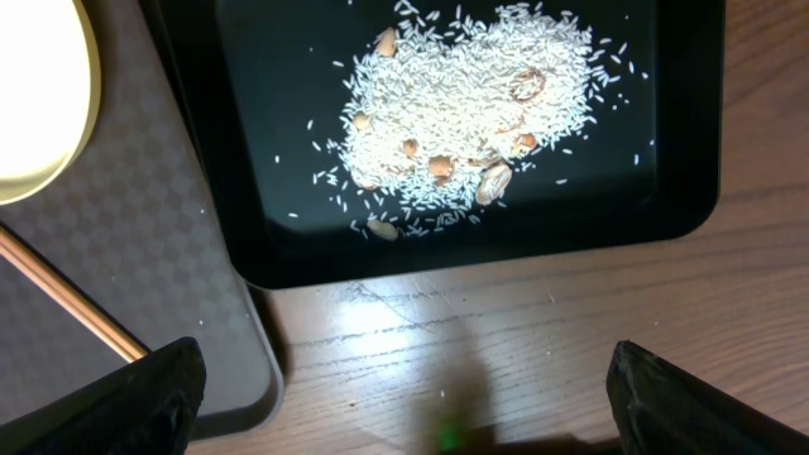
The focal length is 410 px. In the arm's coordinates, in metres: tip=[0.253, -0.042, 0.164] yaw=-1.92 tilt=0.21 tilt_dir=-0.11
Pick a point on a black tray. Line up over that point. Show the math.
Black tray: at (254, 84)
Going straight down, the gripper lands at: (415, 218)
Gap right in the picture: about -0.099 m
Gap up in the picture: about 0.083 m
Picture right, in the arm's axes = (cos(yaw), sin(yaw)) = (cos(-1.92), sin(-1.92)) = (-0.342, -0.940)
Picture up, in the arm's axes = (-sin(yaw), cos(yaw)) = (0.940, -0.342)
Move = gap right * picture right + gap up * picture up = -0.099 * (-0.342, -0.940) + 0.083 * (0.940, -0.342) = (0.112, 0.065) m
Target = tip + move = (0.253, -0.042) + (0.112, 0.065) = (0.365, 0.023) m
Length of the move = sqrt(0.112^2 + 0.065^2) = 0.129 m
Already lined up (within 0.02 m)? 0.129 >= 0.02, so no
